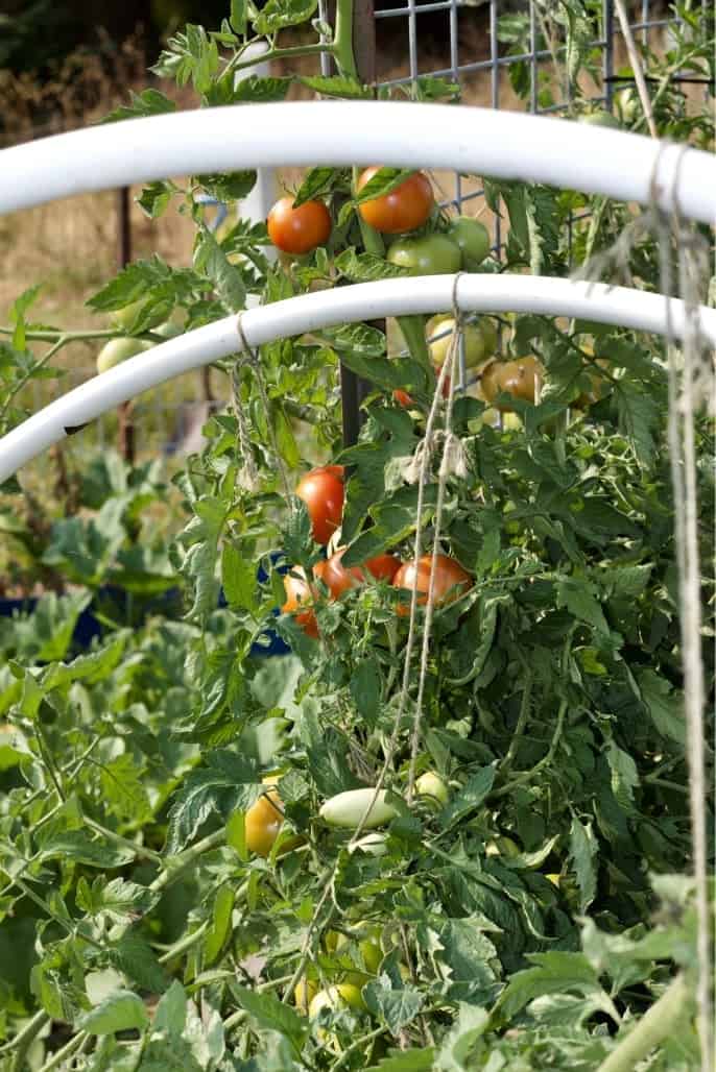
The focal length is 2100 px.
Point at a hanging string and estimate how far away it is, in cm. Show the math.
Location: (266, 406)
Edges: (238, 313), (292, 502)
Size in the image = sqrt((292 - 238)^2 + (502 - 313)^2) = 197 px
Real size: about 15.2 cm
Distance from the camera = focal length * real size / size in the image = 2100 * 15.2 / 197 = 162.0 cm
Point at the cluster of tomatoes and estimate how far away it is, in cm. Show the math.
Location: (387, 221)
Edges: (269, 215), (488, 240)
Size in the image = sqrt((488 - 269)^2 + (240 - 215)^2) = 220 px
Real size: about 19.2 cm
Distance from the camera = focal length * real size / size in the image = 2100 * 19.2 / 220 = 183.3 cm
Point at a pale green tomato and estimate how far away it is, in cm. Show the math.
Location: (356, 809)
Edges: (320, 810), (392, 807)
Size in the image = sqrt((392 - 320)^2 + (810 - 807)^2) = 72 px
Real size: about 5.9 cm
Distance from the camera = focal length * real size / size in the image = 2100 * 5.9 / 72 = 172.1 cm
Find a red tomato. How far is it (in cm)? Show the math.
Location: (353, 574)
Edges: (317, 577), (400, 565)
Size in the image = sqrt((400 - 317)^2 + (577 - 565)^2) = 84 px
Real size: about 7.1 cm
Distance from the camera = focal length * real size / size in the image = 2100 * 7.1 / 84 = 177.5 cm
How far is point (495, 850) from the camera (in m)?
1.748
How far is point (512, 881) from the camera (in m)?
1.685
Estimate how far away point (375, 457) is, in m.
1.738
